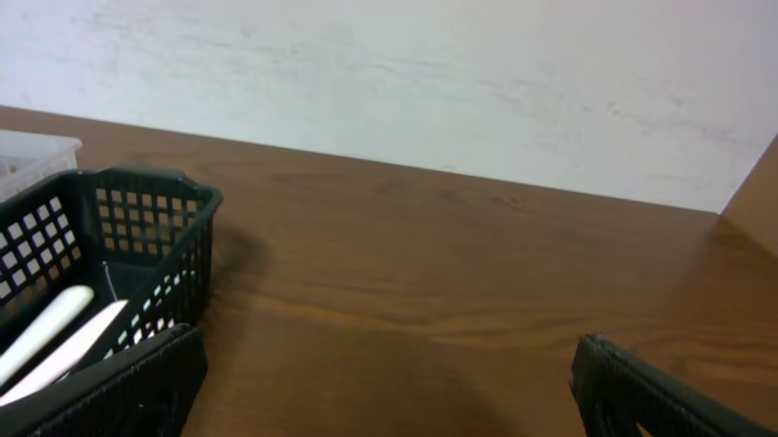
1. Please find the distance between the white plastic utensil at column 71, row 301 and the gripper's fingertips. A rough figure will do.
roughly 31 centimetres
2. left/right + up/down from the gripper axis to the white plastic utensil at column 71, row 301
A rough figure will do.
left by 24 centimetres, down by 11 centimetres
